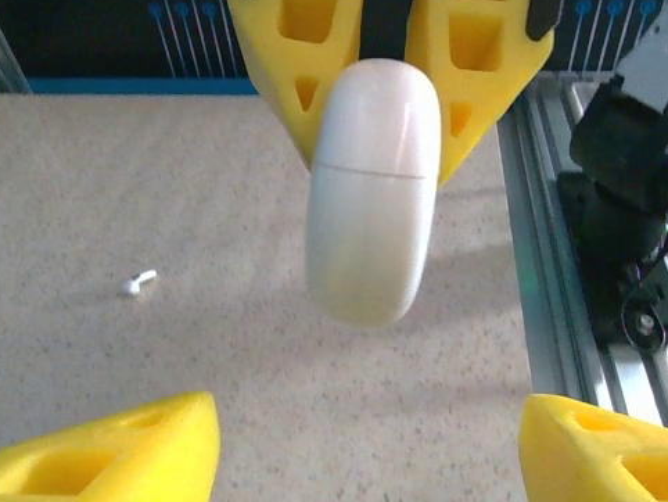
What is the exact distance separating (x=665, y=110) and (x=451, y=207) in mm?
212

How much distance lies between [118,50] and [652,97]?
0.675 meters

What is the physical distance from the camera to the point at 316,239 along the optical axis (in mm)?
88

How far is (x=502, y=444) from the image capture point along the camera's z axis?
352mm

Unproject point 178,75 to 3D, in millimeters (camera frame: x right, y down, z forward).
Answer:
(-220, -249, 762)

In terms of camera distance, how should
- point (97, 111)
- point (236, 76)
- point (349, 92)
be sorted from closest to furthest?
point (349, 92), point (97, 111), point (236, 76)

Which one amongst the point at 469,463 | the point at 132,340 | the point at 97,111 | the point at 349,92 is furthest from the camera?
the point at 97,111

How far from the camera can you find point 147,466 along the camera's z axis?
0.070m

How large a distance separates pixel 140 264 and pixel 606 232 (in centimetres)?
40.1

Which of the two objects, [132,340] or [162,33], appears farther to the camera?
[162,33]

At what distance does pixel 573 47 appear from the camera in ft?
2.106

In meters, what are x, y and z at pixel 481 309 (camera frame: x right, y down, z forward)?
(0.118, 0.047, 0.428)

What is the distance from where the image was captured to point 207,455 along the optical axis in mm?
90

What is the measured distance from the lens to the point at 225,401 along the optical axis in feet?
1.292

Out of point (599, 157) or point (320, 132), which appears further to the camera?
point (599, 157)

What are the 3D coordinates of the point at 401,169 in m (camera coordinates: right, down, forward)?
(0.010, -0.012, 0.082)

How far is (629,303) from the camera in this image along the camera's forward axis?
40.5 centimetres

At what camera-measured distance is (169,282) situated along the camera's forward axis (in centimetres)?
47.9

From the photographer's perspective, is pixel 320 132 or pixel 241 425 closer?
pixel 320 132

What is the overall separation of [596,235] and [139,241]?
40.8 cm

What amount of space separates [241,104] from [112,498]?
0.661m

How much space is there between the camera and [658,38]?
339 millimetres

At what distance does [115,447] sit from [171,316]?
0.394m
